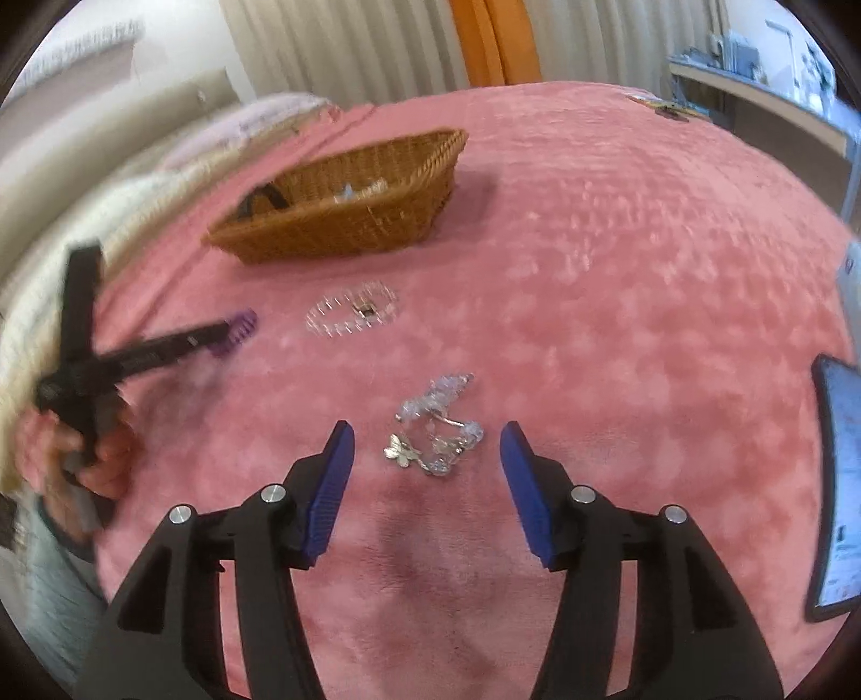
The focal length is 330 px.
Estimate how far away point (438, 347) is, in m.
0.187
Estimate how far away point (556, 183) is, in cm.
28.6
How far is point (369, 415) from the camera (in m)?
0.166
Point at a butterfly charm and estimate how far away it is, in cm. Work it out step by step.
Position in the image: (399, 452)
Opposite edges: (389, 443), (418, 462)
Size in pixels = sqrt((418 - 389)**2 + (462 - 443)**2) = 35 px
Physical size ~ 1.6 cm
Distance from the camera = focal length * physical size / size in pixels = 330 * 1.6 / 35 = 15.1 cm
